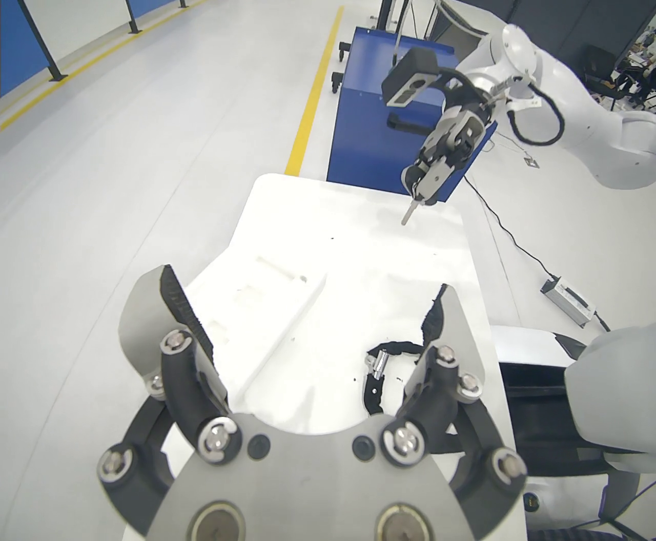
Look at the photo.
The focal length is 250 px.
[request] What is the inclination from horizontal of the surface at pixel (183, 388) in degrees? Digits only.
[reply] 14
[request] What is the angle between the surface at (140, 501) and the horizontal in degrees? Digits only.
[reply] 18
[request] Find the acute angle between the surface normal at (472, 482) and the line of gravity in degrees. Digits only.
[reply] 86
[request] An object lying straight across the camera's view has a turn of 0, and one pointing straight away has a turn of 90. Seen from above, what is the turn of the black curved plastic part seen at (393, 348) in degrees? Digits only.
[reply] 7
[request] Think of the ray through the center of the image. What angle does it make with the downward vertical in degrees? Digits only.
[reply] 34
